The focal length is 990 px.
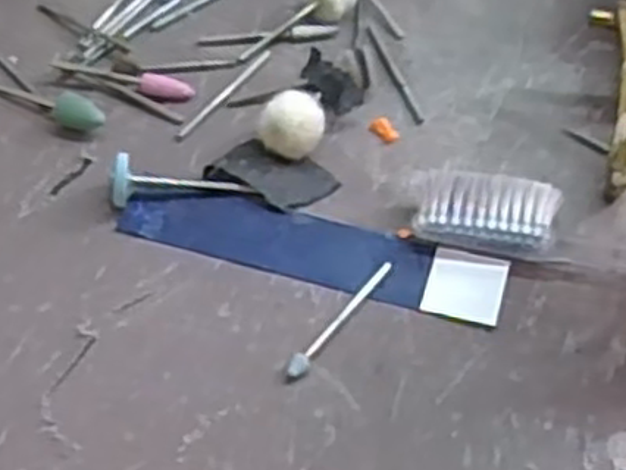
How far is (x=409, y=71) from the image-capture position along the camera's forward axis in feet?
1.01

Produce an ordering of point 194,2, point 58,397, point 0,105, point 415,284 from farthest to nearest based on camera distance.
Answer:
point 194,2 > point 0,105 > point 415,284 > point 58,397

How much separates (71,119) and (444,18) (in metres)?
0.12

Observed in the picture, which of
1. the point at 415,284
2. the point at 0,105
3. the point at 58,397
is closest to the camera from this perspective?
the point at 58,397

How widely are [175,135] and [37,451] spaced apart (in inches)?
4.07

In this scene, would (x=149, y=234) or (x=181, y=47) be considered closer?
(x=149, y=234)

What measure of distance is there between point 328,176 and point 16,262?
0.09 meters

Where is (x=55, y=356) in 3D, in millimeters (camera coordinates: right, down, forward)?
(-64, 30, 242)

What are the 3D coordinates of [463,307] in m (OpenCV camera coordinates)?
(0.038, 0.019, 0.255)

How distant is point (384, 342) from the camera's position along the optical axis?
0.25 meters

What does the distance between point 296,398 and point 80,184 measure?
3.53 inches

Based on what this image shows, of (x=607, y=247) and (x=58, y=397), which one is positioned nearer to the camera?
(x=58, y=397)

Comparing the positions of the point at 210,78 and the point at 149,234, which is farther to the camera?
the point at 210,78

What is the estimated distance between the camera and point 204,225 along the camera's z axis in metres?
0.27

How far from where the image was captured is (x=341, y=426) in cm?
23.4

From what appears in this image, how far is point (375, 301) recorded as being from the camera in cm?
25.5

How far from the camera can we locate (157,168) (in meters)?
0.28

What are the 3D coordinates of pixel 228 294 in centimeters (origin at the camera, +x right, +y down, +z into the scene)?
(-2.2, 1.6, 25.6)

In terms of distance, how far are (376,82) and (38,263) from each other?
0.379ft

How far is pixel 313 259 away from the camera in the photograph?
263mm

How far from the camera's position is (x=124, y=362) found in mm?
242

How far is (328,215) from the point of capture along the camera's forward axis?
27.2 centimetres

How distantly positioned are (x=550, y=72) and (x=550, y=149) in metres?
0.03
